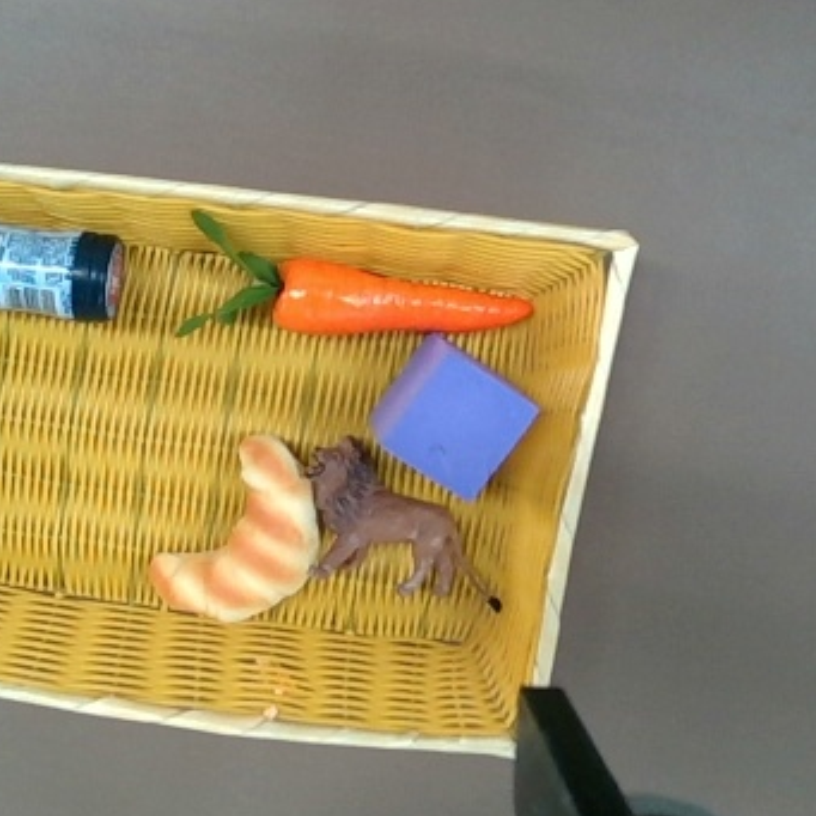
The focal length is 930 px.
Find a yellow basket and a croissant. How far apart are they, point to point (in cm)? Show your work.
Yellow basket: at (34, 451), depth ≈ 54.7 cm
Croissant: at (230, 582), depth ≈ 52.3 cm
Gap across the image ≈ 13.8 cm
Depth gap = 54.7 - 52.3 = 2.4 cm
Straight-line distance = √(gap across the image² + depth gap²) = √(13.8² + 2.4²) = 14.0 cm
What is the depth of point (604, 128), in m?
0.51
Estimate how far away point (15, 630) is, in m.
0.54
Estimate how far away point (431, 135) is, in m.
0.51
